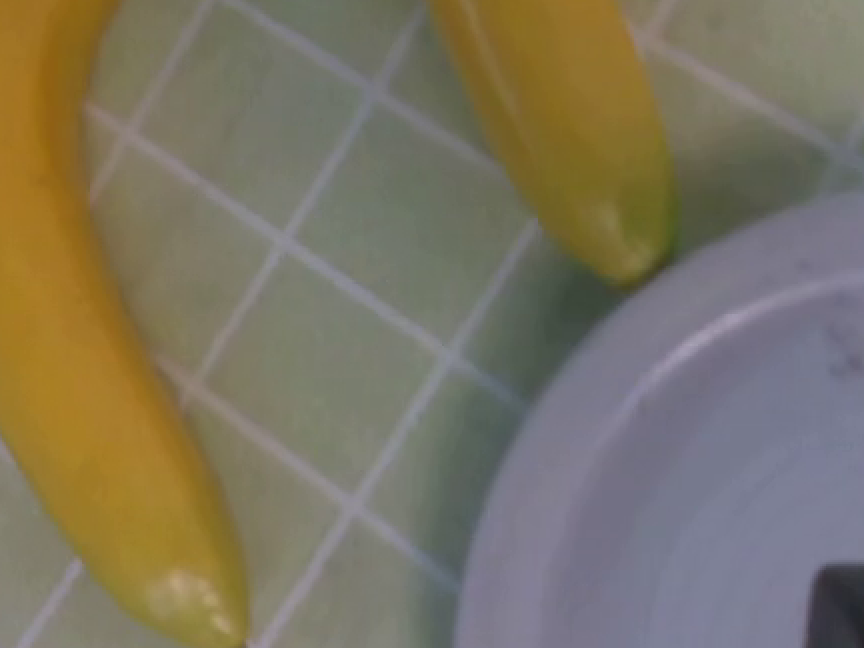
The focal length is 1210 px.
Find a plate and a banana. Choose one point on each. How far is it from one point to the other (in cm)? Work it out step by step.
Plate: pixel (849, 385), depth ≈ 25.0 cm
Banana: pixel (529, 19), depth ≈ 24.6 cm
Difference across the image ≈ 9.9 cm
Depth difference = 25.0 - 24.6 = 0.4 cm
Distance = √(difference across the image² + depth difference²) = √(9.9² + 0.4²) = 9.9 cm
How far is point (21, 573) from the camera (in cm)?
29.9
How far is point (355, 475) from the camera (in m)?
0.279
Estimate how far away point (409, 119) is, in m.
0.283
